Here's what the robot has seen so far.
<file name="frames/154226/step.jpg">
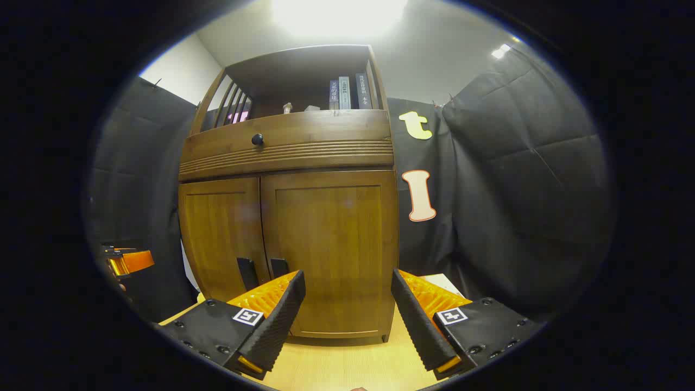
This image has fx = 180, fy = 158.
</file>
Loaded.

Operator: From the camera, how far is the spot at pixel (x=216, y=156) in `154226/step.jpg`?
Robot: approximately 172 mm
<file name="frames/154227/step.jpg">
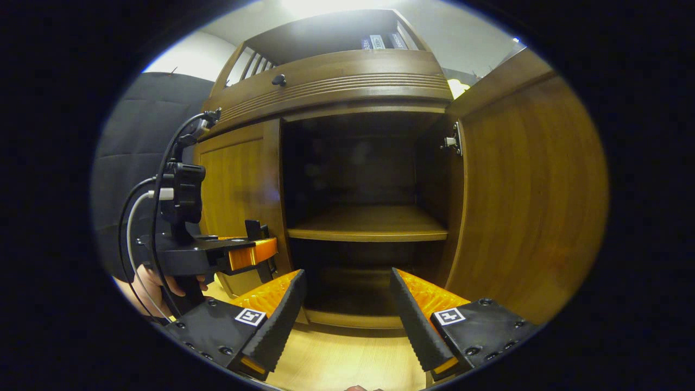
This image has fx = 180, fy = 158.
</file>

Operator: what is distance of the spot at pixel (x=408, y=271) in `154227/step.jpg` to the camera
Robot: approximately 559 mm
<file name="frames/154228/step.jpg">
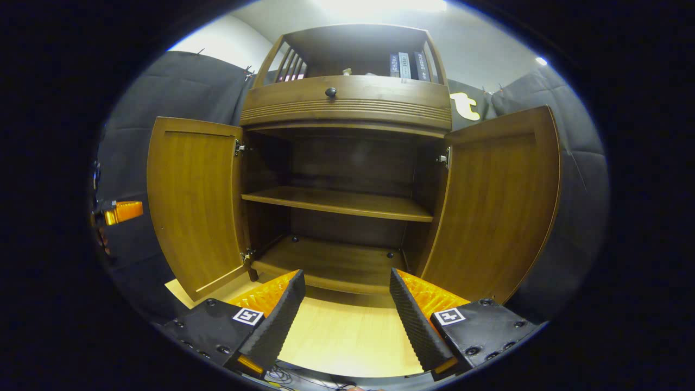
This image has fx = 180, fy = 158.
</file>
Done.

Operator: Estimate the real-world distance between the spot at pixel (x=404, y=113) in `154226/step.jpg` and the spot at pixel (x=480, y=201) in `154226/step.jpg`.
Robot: approximately 716 mm
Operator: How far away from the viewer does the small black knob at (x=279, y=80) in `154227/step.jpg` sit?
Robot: approximately 221 mm
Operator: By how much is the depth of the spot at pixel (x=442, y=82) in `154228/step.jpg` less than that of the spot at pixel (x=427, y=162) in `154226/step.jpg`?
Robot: 507 mm
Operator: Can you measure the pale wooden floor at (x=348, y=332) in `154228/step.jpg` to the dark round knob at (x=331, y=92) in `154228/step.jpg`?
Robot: approximately 717 mm
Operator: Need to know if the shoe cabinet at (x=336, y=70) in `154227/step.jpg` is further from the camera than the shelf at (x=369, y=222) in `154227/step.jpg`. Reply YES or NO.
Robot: NO
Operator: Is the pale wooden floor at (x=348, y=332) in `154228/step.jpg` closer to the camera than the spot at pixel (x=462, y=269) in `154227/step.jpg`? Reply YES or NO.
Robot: NO
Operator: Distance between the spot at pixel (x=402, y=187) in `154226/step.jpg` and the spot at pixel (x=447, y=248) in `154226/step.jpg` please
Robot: approximately 446 mm
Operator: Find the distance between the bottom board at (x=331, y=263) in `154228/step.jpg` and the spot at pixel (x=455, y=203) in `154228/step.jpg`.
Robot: approximately 501 mm
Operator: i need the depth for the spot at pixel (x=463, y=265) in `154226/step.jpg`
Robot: approximately 759 mm
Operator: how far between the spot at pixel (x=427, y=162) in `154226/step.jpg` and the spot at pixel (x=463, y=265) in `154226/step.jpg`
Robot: approximately 682 mm
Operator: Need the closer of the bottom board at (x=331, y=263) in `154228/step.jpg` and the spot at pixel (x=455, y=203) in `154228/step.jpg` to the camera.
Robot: the spot at pixel (x=455, y=203) in `154228/step.jpg`
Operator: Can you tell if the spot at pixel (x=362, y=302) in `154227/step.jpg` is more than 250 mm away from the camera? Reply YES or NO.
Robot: YES
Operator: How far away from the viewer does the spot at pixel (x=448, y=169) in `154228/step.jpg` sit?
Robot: approximately 323 mm
